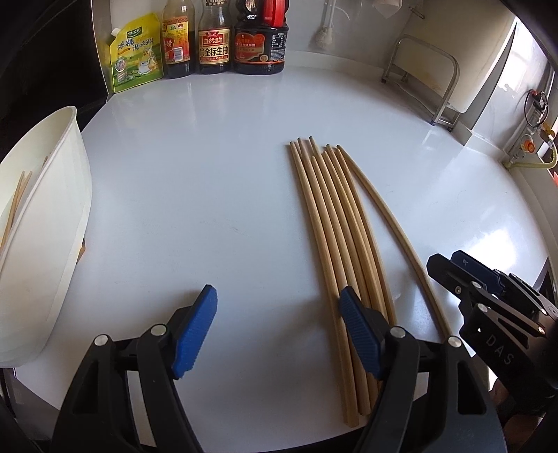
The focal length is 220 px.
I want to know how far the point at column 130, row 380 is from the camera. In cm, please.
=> 8.6cm.
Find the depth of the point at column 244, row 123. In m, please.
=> 0.218m.
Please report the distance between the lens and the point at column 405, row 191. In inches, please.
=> 7.5in.
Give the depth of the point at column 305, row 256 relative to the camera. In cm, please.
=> 14.3cm.
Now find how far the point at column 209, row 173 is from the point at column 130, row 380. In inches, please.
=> 6.8in.
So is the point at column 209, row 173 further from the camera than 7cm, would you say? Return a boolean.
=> True
